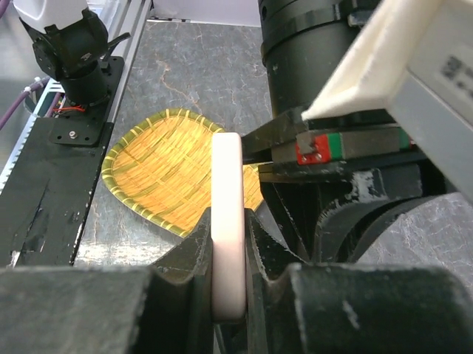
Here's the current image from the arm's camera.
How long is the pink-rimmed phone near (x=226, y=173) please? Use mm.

approximately 69 millimeters

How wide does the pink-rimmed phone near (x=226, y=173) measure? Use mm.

approximately 12 millimeters

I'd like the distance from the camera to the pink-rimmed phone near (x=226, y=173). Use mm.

approximately 110 millimeters

